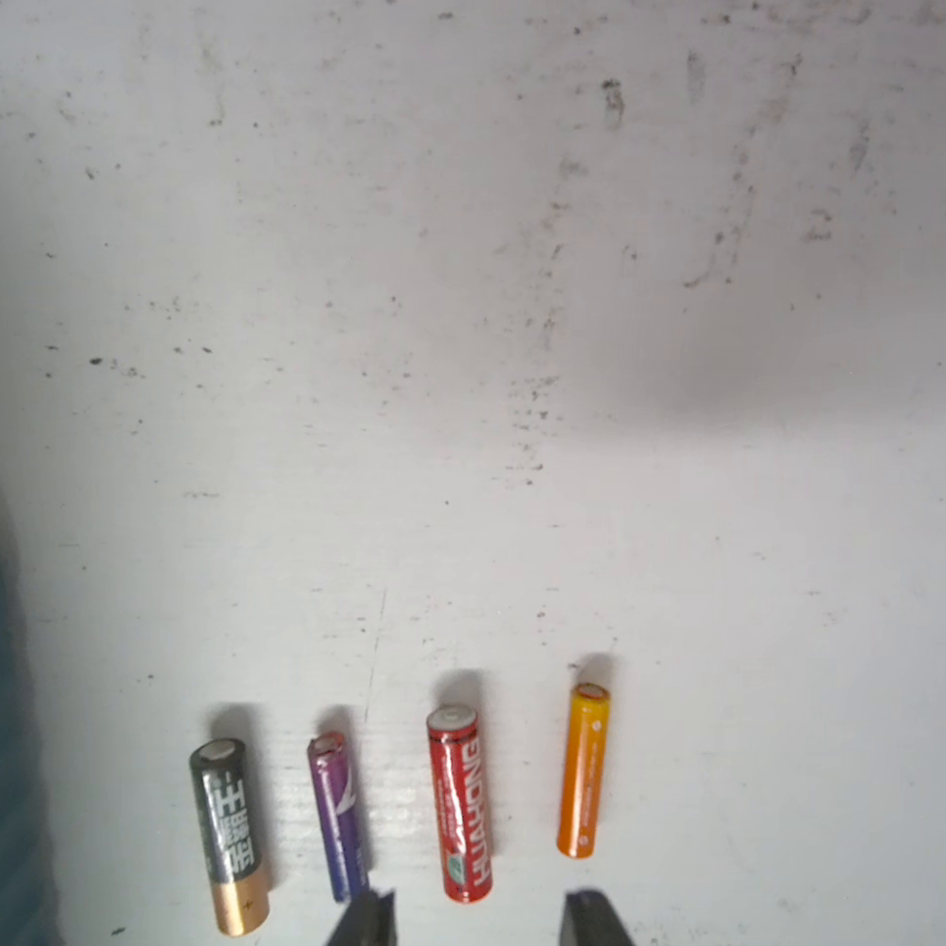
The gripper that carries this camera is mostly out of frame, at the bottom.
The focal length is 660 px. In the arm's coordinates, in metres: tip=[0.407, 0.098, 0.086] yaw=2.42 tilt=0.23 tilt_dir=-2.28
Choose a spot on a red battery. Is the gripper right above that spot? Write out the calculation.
Red battery: pixel (457, 766)
Spot straight below the gripper: (468, 684)
Error right in the picture ≈ -0.002 m
Error up in the picture ≈ -0.014 m
Picture right, in the arm's axes = (cos(yaw), sin(yaw)) = (cos(2.42), sin(2.42)) = (-0.751, 0.661)
Picture up, in the arm's axes = (-sin(yaw), cos(yaw)) = (-0.661, -0.751)
Move = error right × picture right + error up × picture up = -0.002 × (-0.751, 0.661) + (-0.014) × (-0.661, -0.751) = (0.011, 0.009) m
Goal = tip + move = (0.407, 0.098) + (0.011, 0.009) = (0.418, 0.107) m
Distance to move = √(0.011² + 0.009²) = 0.014 m
Lined up (within 0.02 m)? 0.014 < 0.02, so yes
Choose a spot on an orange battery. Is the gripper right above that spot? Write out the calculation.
Orange battery: pixel (588, 724)
Spot straight below the gripper: (468, 684)
Error right in the picture ≈ 0.030 m
Error up in the picture ≈ -0.005 m
Picture right, in the arm's axes = (cos(yaw), sin(yaw)) = (cos(2.42), sin(2.42)) = (-0.751, 0.661)
Picture up, in the arm's axes = (-sin(yaw), cos(yaw)) = (-0.661, -0.751)
Move = error right × picture right + error up × picture up = 0.030 × (-0.751, 0.661) + (-0.005) × (-0.661, -0.751) = (-0.019, 0.024) m
Goal = tip + move = (0.407, 0.098) + (-0.019, 0.024) = (0.388, 0.122) m
Distance to move = √((-0.019)² + 0.024²) = 0.031 m
Lined up (within 0.02 m)? 0.031 ≥ 0.02, so no
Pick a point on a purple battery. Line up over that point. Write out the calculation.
Purple battery: pixel (333, 778)
Spot straight below the gripper: (468, 684)
Error right in the picture ≈ -0.034 m
Error up in the picture ≈ -0.021 m
Picture right, in the arm's axes = (cos(yaw), sin(yaw)) = (cos(2.42), sin(2.42)) = (-0.751, 0.661)
Picture up, in the arm's axes = (-sin(yaw), cos(yaw)) = (-0.661, -0.751)
Move = error right × picture right + error up × picture up = -0.034 × (-0.751, 0.661) + (-0.021) × (-0.661, -0.751) = (0.039, -0.007) m
Goal = tip + move = (0.407, 0.098) + (0.039, -0.007) = (0.446, 0.091) m
Distance to move = √(0.039² + (-0.007)²) = 0.040 m
Lined up to begin with (within 0.02 m)? 0.040 ≥ 0.02, so no
